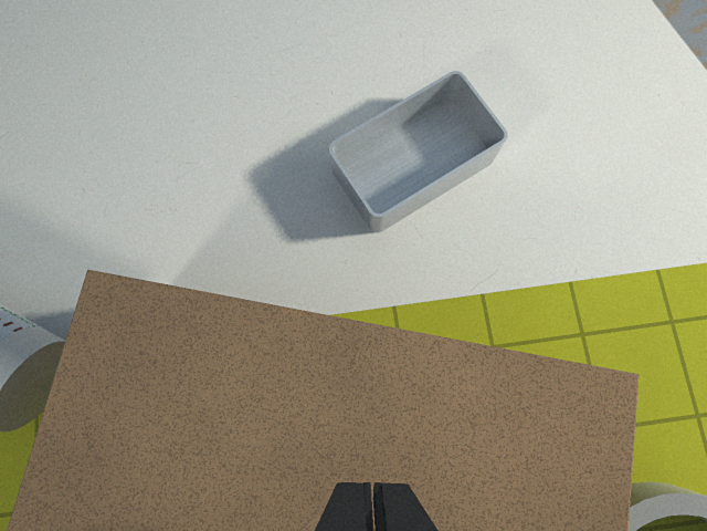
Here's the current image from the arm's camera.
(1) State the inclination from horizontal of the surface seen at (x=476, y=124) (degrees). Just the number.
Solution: 89
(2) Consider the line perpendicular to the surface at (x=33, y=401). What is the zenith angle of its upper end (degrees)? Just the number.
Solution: 90
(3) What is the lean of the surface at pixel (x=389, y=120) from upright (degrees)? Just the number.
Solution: 0
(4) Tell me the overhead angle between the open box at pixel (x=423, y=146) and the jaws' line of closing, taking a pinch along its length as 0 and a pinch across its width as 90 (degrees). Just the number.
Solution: 33
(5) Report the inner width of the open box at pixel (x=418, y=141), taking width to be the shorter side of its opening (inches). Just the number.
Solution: 1.7
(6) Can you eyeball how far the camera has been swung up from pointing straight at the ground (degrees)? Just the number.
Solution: 12
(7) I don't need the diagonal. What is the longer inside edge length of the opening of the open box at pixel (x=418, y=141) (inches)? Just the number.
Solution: 3.1
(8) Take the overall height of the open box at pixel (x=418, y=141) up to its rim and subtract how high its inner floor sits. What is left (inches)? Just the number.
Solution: 1.0
